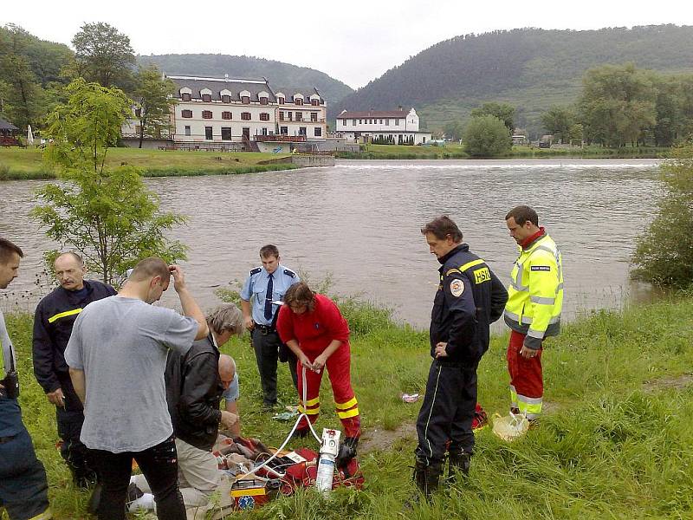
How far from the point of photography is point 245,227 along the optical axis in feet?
77.7

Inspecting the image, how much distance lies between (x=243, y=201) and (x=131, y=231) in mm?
23768

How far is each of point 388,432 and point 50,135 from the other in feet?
21.6

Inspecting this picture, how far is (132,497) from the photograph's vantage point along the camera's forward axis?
4.00 meters

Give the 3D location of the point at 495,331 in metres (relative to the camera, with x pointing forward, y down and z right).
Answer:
(10.36, 1.30, 2.72)

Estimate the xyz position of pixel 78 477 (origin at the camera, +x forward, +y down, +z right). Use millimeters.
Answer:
(4449, 1696, -2096)

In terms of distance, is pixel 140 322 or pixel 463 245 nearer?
pixel 140 322

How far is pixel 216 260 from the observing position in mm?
17375

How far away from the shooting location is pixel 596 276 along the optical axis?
15070 millimetres

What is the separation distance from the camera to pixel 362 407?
6.21 meters

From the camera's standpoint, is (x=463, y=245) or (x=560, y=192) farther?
(x=560, y=192)

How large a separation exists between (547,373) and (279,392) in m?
3.16

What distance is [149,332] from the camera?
3.12 m

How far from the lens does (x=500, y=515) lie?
11.9 feet

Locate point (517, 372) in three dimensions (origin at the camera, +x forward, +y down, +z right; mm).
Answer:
(5309, 1046, 1596)

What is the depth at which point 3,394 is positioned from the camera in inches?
145

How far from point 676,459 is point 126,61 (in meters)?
74.1

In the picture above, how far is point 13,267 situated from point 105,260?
5.47 metres

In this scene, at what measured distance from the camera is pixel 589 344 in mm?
7965

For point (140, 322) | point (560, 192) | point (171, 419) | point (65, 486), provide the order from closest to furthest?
point (140, 322), point (171, 419), point (65, 486), point (560, 192)

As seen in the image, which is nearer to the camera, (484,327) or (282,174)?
(484,327)

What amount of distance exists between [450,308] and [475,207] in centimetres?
2614

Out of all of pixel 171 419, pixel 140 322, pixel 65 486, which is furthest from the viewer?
pixel 65 486
